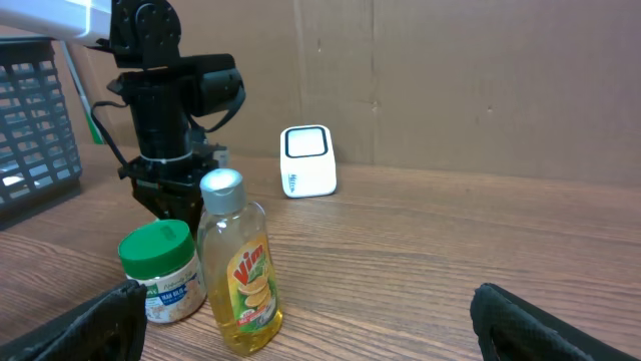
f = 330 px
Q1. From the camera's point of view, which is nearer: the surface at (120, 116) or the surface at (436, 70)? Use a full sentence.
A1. Looking at the surface at (120, 116) and the surface at (436, 70), what sits nearer the lens is the surface at (436, 70).

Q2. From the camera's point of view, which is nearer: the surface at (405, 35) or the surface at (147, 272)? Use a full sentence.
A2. Looking at the surface at (405, 35) and the surface at (147, 272), what sits nearer the lens is the surface at (147, 272).

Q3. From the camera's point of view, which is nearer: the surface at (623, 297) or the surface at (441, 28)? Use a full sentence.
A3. Looking at the surface at (623, 297) and the surface at (441, 28), what sits nearer the lens is the surface at (623, 297).

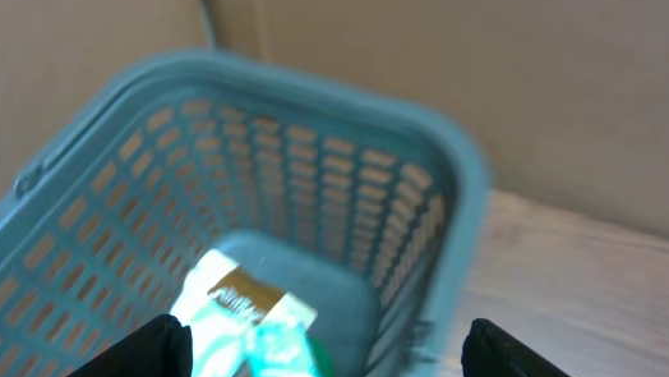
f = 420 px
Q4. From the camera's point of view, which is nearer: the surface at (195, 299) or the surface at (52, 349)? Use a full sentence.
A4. Looking at the surface at (195, 299) and the surface at (52, 349), what sits nearer the lens is the surface at (52, 349).

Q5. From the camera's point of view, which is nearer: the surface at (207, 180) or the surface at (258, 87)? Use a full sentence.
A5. Looking at the surface at (207, 180) and the surface at (258, 87), what sits nearer the lens is the surface at (258, 87).

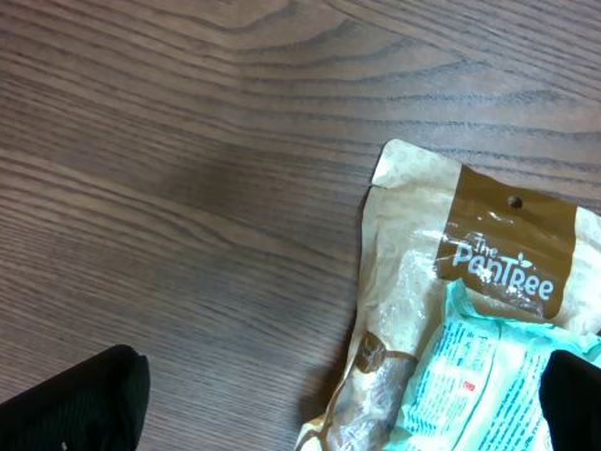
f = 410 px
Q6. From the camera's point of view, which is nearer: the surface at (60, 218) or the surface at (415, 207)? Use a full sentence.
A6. Looking at the surface at (60, 218) and the surface at (415, 207), what sits nearer the lens is the surface at (415, 207).

